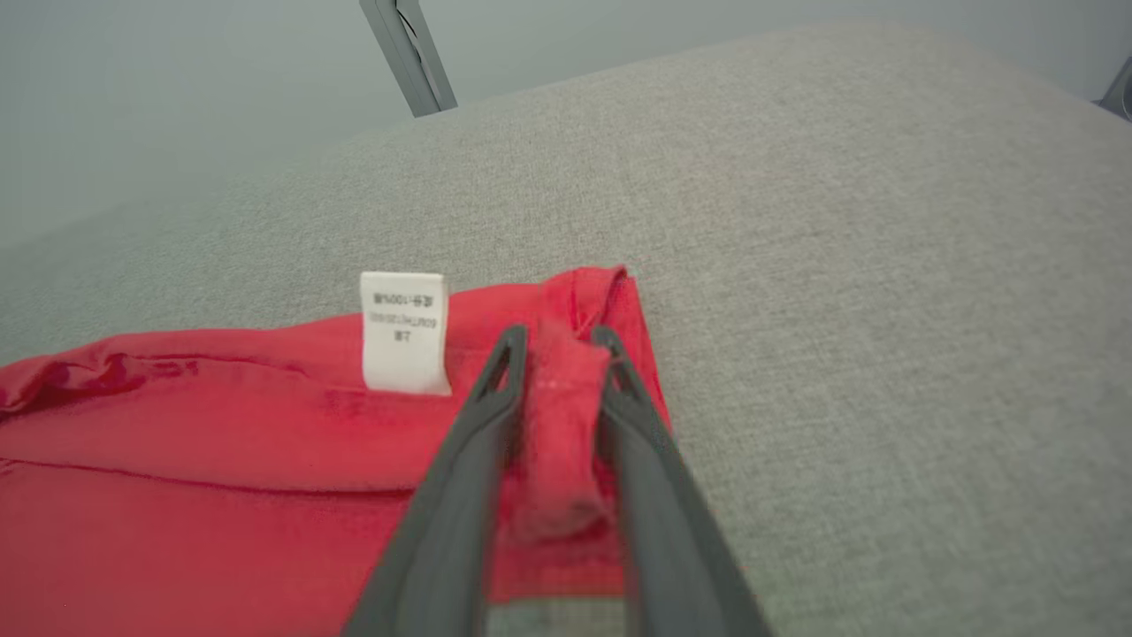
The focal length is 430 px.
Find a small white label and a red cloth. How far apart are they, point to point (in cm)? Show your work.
Small white label: at (399, 352), depth ≈ 11.1 cm
Red cloth: at (214, 467), depth ≈ 13.0 cm
Offset across the image ≈ 7.6 cm
Depth offset = 13.0 - 11.1 = 1.9 cm
Total distance = √(offset across the image² + depth offset²) = √(7.6² + 1.9²) = 7.8 cm
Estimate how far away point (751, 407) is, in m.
0.124
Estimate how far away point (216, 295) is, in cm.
20.8
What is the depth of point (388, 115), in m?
0.592
